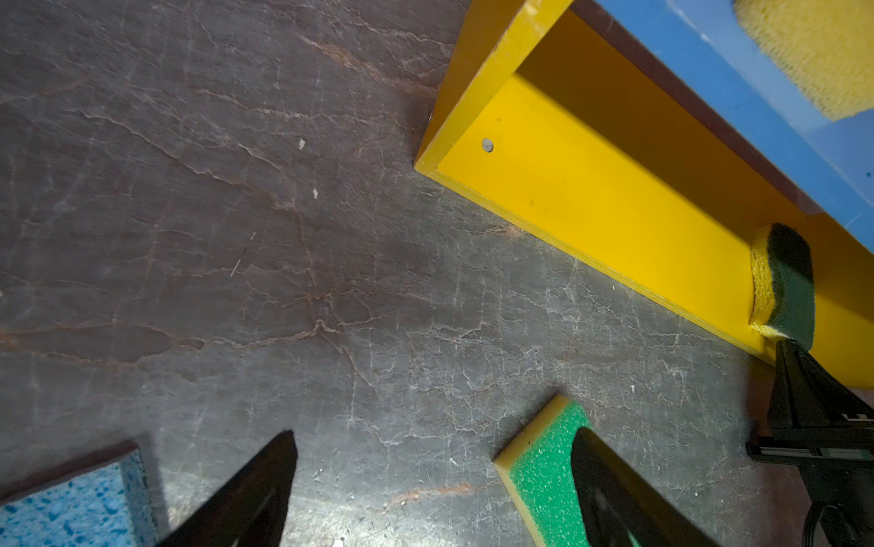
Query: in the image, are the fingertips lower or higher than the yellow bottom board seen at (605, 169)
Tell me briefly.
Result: In the image, the fingertips appear lower than the yellow bottom board seen at (605, 169).
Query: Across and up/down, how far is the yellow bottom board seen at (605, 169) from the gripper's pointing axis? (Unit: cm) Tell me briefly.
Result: You'd move 14.8 centimeters right and 4.1 centimeters up.
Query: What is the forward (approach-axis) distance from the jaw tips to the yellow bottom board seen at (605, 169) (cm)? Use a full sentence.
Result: In the pointing direction, the distance still to close between the jaws and the yellow bottom board seen at (605, 169) is 21.0 centimeters.
